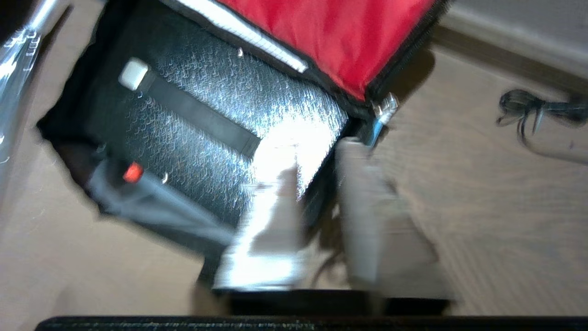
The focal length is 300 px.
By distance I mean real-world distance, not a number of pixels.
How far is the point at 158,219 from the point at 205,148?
0.090 metres

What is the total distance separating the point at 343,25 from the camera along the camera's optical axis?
25.2cm

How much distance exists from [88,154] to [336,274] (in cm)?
35.9

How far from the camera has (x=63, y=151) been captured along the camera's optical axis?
1.025 feet

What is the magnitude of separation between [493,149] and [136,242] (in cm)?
56.6

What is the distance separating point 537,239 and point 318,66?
394 millimetres

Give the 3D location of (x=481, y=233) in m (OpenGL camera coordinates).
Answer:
(0.267, -0.094, -0.421)

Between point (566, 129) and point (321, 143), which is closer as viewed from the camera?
point (321, 143)

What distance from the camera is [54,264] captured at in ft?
1.627

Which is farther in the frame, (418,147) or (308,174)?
(418,147)

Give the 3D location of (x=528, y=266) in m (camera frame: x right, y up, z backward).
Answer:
(0.326, -0.138, -0.410)

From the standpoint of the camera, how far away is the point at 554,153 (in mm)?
409

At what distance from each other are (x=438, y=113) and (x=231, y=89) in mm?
302

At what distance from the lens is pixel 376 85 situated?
0.268m

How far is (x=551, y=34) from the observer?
0.317 metres

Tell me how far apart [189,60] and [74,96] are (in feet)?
0.438

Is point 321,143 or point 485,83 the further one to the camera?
point 485,83

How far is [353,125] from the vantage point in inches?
11.72

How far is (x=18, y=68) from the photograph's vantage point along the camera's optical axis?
510 millimetres

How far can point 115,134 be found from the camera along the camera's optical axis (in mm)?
334

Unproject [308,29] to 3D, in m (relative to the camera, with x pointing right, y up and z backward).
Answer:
(0.012, 0.127, -0.270)
